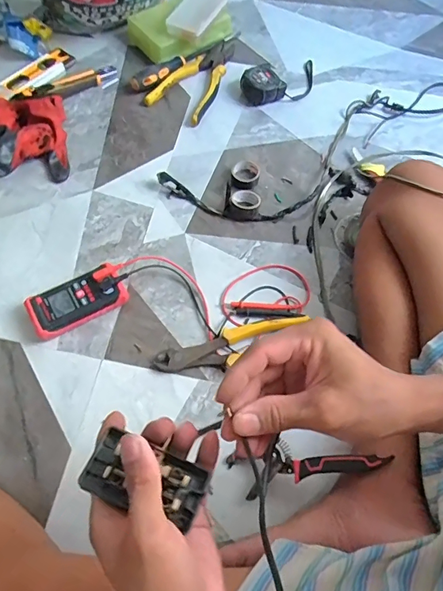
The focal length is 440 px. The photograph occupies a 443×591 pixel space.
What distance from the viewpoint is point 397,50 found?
0.834m

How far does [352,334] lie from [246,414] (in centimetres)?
34.8

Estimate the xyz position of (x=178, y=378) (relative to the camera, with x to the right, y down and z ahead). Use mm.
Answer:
(-53, 102, 544)

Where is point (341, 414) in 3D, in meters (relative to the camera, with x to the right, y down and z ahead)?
(0.073, 0.072, 0.267)

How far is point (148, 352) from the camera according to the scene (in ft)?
1.837

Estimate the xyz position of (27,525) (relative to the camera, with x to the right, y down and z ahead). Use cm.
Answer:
(-18.5, 21.8, 41.9)

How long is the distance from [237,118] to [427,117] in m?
0.330

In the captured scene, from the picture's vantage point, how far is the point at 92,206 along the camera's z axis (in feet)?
2.160

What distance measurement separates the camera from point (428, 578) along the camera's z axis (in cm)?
34.9

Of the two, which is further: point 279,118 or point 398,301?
point 279,118

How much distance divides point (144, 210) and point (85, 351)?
0.228 metres

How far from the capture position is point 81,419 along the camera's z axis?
0.519 m

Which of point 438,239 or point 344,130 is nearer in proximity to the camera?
point 438,239

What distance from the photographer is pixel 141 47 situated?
794 millimetres

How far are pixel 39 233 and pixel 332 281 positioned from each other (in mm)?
423

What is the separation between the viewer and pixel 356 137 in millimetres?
736

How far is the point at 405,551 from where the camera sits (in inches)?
14.61

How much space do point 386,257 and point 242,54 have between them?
1.721 ft

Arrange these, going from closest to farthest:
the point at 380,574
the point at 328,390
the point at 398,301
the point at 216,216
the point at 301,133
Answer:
the point at 328,390 → the point at 380,574 → the point at 398,301 → the point at 216,216 → the point at 301,133

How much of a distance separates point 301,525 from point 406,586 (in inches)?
4.25

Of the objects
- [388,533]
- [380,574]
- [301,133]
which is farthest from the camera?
[301,133]

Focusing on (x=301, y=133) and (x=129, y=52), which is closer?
(x=301, y=133)

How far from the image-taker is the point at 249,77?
0.737 m
